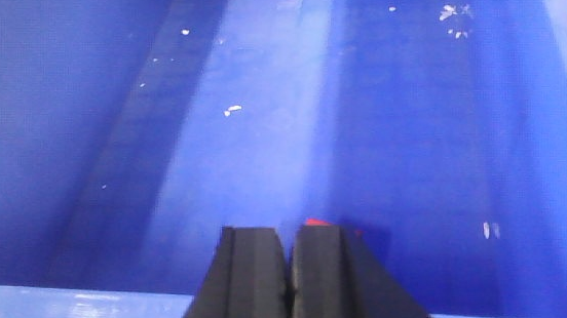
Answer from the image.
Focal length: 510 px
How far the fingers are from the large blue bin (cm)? 36.0 cm.
